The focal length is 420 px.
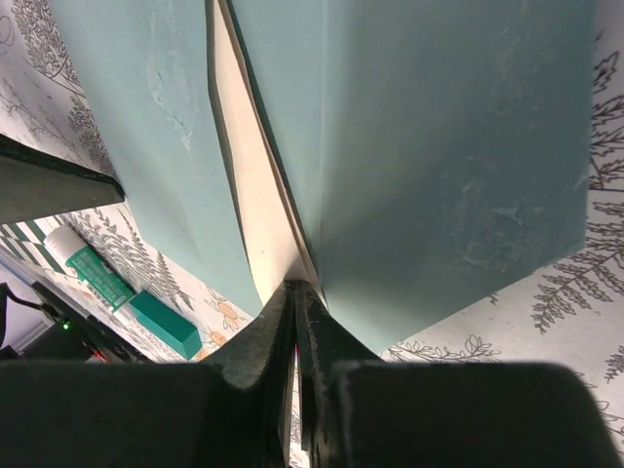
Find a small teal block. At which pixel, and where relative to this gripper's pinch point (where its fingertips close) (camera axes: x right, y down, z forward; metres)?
[165, 327], offset (-0.087, 0.039, 0.113)

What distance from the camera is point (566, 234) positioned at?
85 millimetres

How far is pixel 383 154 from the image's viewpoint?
9.8 centimetres

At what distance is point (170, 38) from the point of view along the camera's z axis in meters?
0.115

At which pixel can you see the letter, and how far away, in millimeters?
[256, 195], 134 millimeters

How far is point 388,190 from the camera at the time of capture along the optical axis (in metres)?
0.103

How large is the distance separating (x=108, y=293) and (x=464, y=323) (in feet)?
0.805

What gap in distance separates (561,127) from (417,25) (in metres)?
0.031

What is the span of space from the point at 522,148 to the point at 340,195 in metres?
0.046

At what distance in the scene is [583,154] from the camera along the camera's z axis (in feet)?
0.245

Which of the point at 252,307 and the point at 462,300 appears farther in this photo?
the point at 252,307

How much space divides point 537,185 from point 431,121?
0.078 feet

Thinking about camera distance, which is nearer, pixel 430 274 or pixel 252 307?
pixel 430 274

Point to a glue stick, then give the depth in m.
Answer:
[91, 268], 0.281 m

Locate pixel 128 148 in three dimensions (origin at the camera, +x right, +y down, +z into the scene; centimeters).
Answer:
(-7.4, -3.4, 16.8)

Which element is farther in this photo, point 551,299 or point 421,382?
point 551,299

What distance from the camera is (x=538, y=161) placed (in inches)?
3.13

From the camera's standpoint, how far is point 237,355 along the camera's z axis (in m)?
0.081

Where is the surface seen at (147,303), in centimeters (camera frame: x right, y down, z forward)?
(-10.7, 4.6, 27.1)

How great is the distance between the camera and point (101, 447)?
0.095 ft
